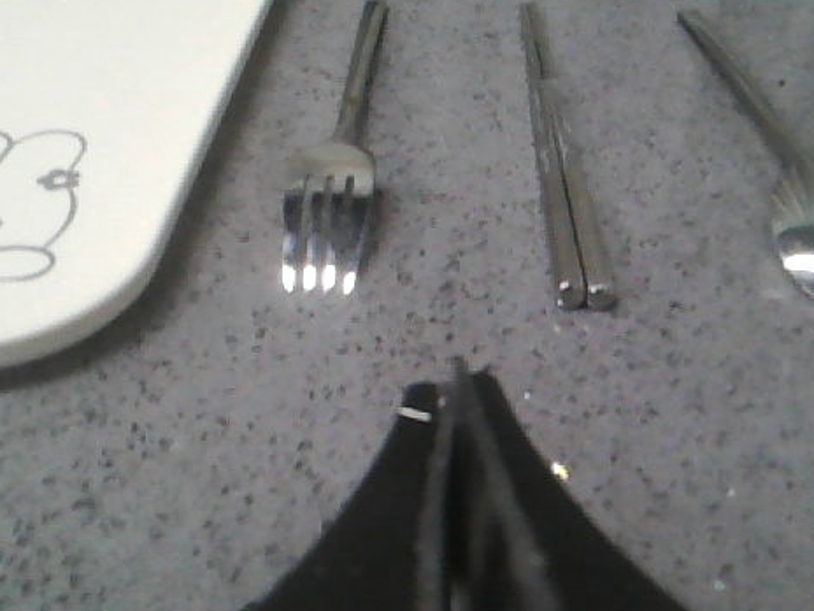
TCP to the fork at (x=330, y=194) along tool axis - 11.9 centimetres
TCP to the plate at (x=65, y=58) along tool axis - 21.3 centimetres
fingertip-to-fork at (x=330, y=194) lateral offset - 3.3 centimetres left
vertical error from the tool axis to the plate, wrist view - 1.2 centimetres up
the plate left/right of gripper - left
